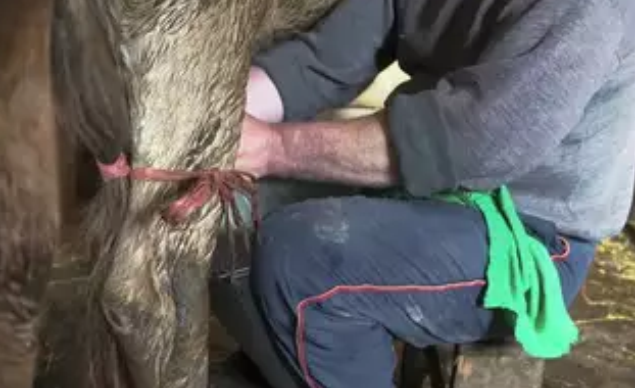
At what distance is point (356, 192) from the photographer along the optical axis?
2.38 meters

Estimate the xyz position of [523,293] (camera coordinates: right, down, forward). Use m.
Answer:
(0.36, 0.17, 2.09)

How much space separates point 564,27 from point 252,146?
55cm

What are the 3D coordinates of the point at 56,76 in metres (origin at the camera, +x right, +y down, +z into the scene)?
(-0.22, -0.10, 0.97)

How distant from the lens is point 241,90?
6.05 ft

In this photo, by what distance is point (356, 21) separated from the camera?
2384 mm

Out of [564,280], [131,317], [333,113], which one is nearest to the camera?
[131,317]

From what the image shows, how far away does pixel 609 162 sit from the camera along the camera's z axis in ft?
7.14

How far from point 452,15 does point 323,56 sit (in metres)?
0.33

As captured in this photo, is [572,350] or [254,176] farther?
[572,350]

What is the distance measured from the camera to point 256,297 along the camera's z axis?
218 cm

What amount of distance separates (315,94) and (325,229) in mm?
428

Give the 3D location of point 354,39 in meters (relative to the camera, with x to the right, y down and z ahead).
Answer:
(0.08, -0.32, 2.39)

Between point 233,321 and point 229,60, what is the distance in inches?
27.4

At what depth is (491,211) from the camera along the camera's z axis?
2105 millimetres

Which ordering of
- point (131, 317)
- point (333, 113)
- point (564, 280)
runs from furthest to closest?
point (333, 113), point (564, 280), point (131, 317)

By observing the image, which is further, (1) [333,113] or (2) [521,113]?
(1) [333,113]

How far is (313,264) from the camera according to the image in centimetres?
209

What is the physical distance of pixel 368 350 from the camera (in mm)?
2185

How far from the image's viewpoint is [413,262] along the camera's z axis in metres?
2.09

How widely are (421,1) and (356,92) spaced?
0.28 metres

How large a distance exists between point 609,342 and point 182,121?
173 cm

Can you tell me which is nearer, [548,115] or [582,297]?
[548,115]
